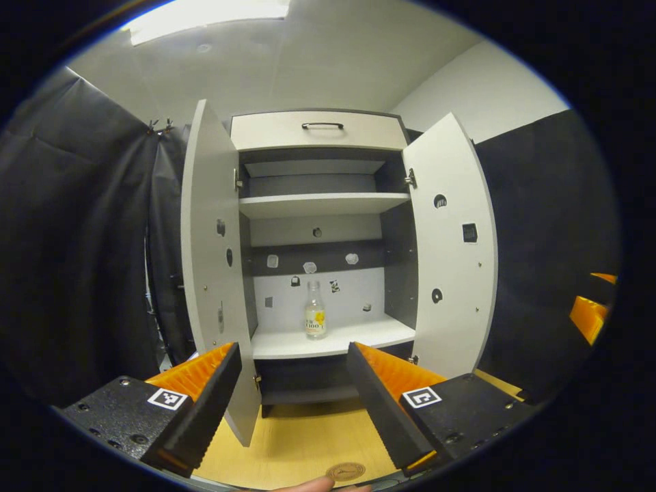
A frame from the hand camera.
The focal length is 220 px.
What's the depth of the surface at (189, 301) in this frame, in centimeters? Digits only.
21.5
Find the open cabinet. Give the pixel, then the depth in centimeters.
(321, 130), 52.0 centimeters
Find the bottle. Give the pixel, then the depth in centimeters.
(315, 311), 57.1 centimeters
